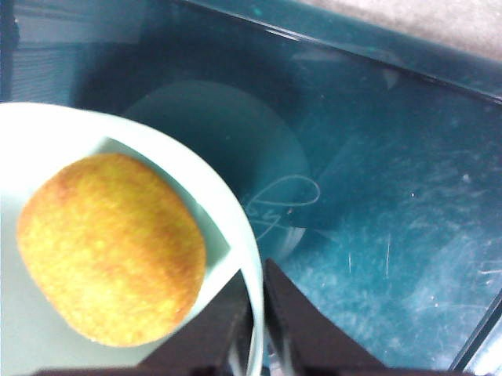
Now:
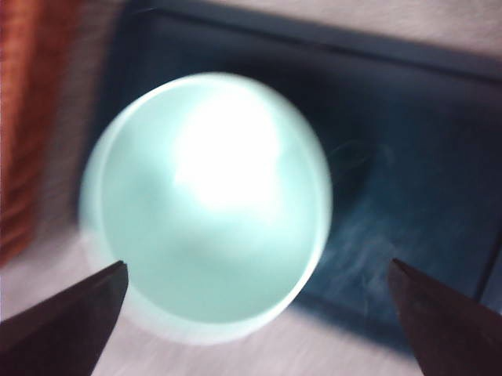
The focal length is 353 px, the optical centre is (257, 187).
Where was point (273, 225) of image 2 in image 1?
hidden
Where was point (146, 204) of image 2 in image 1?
[5, 257]
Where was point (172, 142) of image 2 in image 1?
[24, 176]
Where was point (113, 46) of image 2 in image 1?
out of view
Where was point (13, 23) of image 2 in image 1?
out of view
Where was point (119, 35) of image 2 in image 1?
out of view
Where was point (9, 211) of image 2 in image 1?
out of view
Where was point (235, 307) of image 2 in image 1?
out of view
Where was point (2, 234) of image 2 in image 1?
out of view
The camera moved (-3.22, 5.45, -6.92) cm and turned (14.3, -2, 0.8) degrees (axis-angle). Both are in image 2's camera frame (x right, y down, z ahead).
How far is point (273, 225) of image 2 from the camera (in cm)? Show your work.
In image 1: hidden, so can't triangulate
Depth ~ 20.6 cm
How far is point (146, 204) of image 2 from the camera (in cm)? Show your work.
In image 1: (5, 257)
Lens distortion: small
Without the rotation = (5, 257) rotated by (-14.3, 2, -0.8) degrees = (4, 356)
Parallax in y = 356 - 204 = 152 px
Pixels from centre = 356 - 187 = 169 px
Depth = (focal length * move down - pixels from centre * move ahead) / parallax = (353 * 5.45 - 169 * (-6.92)) / 152 = (1923.85 - (-1169.48)) / 152 = 3093.33 / 152 = 20.4 cm
